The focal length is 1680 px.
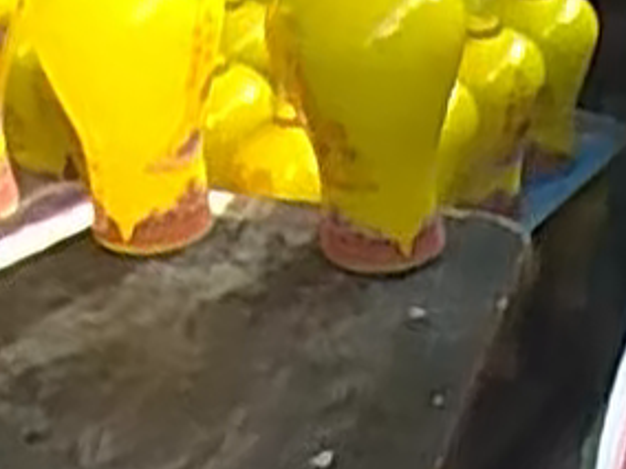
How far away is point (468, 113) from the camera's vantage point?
1.269 meters

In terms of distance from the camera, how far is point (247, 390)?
0.838m

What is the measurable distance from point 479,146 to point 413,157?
44.5 cm

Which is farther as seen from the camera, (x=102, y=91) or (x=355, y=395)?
(x=102, y=91)

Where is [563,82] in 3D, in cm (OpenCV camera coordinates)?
(20.0, -12.2, 133.1)

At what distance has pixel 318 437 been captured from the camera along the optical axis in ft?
2.623

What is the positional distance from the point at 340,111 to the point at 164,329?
0.487 ft

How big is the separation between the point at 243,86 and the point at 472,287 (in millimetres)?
385

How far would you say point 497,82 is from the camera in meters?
1.237

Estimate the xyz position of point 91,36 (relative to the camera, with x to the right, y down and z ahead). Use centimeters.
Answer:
(-11.4, -10.3, 88.0)

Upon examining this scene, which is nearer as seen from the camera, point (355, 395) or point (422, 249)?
point (355, 395)

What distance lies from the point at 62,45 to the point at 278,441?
9.92 inches

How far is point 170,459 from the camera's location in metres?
0.786

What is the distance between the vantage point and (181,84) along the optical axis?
2.889ft

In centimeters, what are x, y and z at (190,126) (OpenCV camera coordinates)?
(-6.4, -5.7, 89.7)

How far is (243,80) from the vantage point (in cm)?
122.5

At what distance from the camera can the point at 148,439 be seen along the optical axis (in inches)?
31.51

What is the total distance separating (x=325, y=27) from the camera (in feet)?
2.634

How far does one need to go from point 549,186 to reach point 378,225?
57.1cm

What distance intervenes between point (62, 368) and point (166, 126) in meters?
0.138
